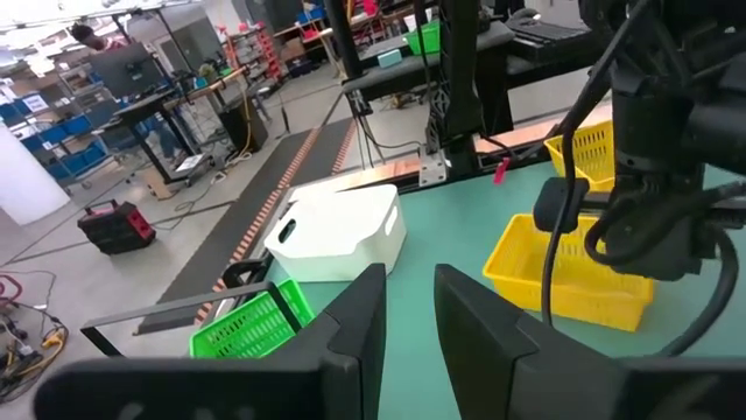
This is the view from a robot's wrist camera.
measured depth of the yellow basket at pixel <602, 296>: 35.6 centimeters
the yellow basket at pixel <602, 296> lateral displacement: 20.4 centimeters to the right
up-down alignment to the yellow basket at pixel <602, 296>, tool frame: 14.0 centimeters down
